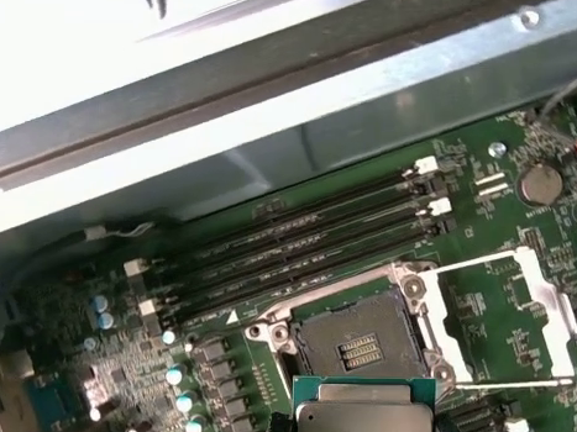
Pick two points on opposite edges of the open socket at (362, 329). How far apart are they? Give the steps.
Physical size ≈ 6.5 cm
Edge pixels: (291, 331), (418, 328)
Size in the image = √((418 − 291)² + (331 − 328)²) = 127 px
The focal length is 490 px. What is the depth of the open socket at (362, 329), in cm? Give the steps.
Depth = focal length × physical size ÷ size in the image = 490 × 6.5 ÷ 127 = 25.1 cm
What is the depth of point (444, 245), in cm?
25.2
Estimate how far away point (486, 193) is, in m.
0.250
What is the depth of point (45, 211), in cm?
10.1
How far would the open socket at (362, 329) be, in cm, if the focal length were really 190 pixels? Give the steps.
Depth = focal length × physical size ÷ size in the image = 190 × 6.5 ÷ 127 = 9.7 cm
